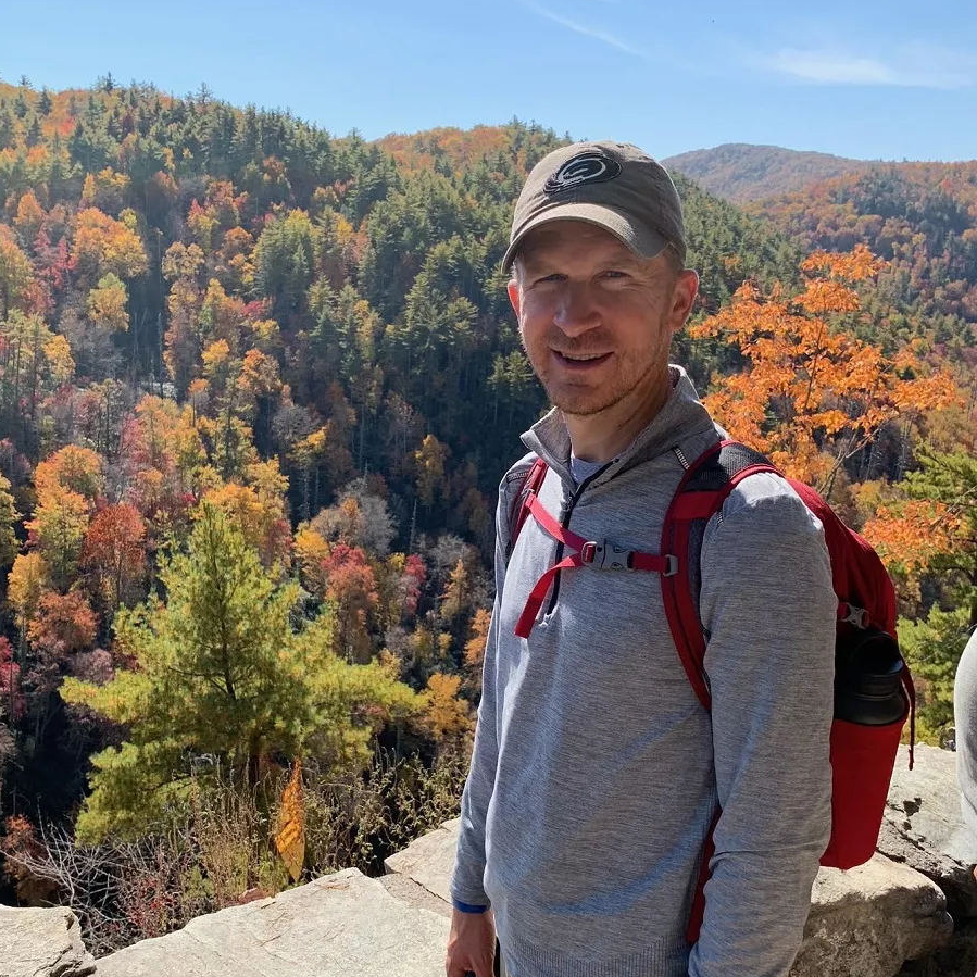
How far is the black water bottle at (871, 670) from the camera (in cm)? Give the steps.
Endpoints: (871, 627), (871, 727)
Actual size ≈ 11.3 cm
Size in pixels = 727 − 627 = 100 px
Focal length ≈ 890 px
Distance from the camera = focal length × actual size ÷ size in pixels = 890 × 11.3 ÷ 100 = 100.6 cm
